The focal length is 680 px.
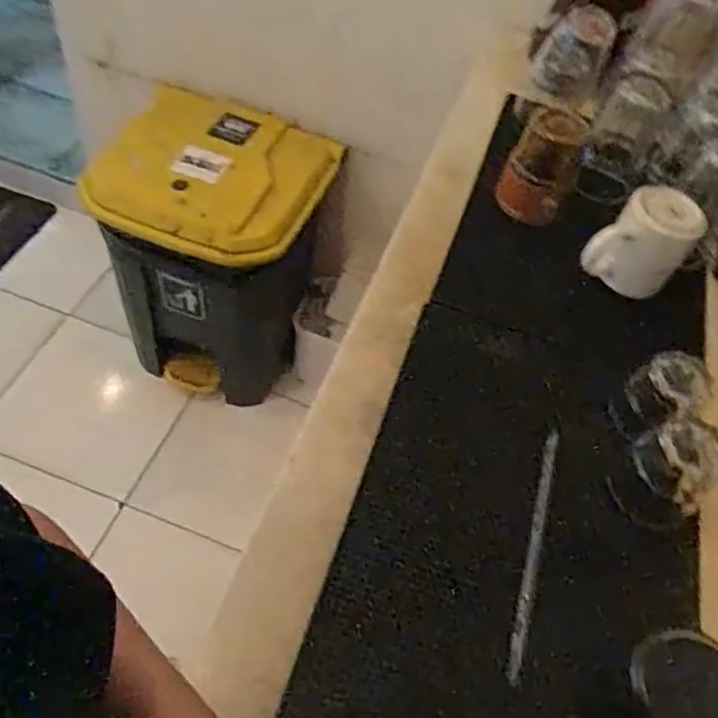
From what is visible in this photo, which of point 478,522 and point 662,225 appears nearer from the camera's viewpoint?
point 478,522

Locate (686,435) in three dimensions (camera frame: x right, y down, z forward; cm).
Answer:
(27.0, 6.3, 55.7)

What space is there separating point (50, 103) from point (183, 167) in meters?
1.19

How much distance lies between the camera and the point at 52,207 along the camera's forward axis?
5.991 feet

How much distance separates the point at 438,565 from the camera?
0.54 m

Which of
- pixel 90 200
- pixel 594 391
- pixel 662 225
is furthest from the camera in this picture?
pixel 90 200

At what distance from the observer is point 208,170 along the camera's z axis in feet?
3.92

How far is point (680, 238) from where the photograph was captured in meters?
0.68

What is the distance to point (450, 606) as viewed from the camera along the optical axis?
0.52 meters

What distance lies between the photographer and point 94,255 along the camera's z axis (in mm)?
1704

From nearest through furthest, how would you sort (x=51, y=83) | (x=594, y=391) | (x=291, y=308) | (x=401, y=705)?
(x=401, y=705), (x=594, y=391), (x=291, y=308), (x=51, y=83)

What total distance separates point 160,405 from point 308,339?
38.2 cm

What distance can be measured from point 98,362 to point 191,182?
0.65 meters

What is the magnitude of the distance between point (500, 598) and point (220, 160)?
3.135ft

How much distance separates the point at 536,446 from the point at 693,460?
0.406ft

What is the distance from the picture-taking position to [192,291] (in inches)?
51.91

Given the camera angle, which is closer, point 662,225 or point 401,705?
point 401,705

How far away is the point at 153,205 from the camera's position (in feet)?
3.84

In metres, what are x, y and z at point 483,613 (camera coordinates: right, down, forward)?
(0.096, 0.196, 0.522)

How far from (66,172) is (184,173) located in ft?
2.81

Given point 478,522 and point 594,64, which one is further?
point 594,64

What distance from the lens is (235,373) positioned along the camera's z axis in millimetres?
1556

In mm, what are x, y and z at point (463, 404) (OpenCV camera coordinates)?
(95, 42, 615)
